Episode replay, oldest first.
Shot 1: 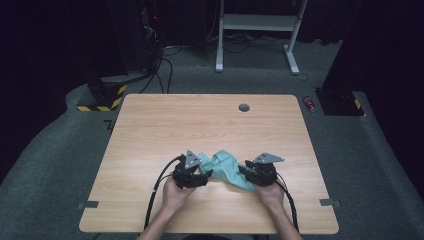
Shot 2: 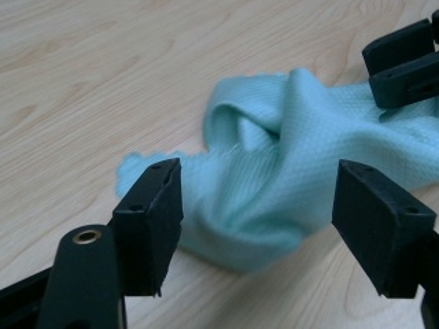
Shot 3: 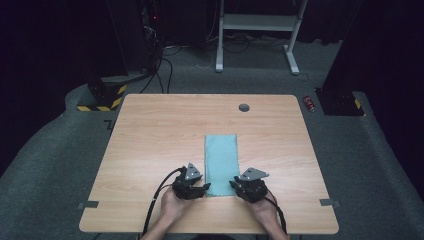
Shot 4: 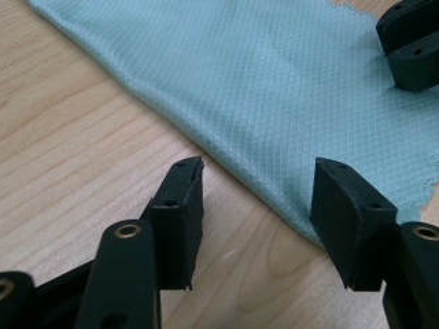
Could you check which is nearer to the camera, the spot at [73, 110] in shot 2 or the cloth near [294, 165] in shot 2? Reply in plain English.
It looks like the cloth near [294, 165] in shot 2 is nearer.
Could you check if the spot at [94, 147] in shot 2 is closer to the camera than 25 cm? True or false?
True
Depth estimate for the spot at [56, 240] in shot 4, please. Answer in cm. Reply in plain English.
Approximately 10.5 cm.
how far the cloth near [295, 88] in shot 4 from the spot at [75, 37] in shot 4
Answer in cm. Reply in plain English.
About 11.2 cm.
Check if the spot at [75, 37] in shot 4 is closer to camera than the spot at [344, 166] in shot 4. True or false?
False
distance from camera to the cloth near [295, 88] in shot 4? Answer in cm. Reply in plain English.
13.8 cm from the camera.
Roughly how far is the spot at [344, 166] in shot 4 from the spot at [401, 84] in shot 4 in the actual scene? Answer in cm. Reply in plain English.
About 7.6 cm, straight-line.
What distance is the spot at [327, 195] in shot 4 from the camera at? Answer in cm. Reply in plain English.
Roughly 8.3 cm from the viewpoint.
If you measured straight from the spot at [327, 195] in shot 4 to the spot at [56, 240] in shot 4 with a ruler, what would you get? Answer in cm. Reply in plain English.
roughly 9.2 cm
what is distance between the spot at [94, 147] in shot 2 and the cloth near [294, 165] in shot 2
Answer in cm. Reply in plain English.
About 12.8 cm.
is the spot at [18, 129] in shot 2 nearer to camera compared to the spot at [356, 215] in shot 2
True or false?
False
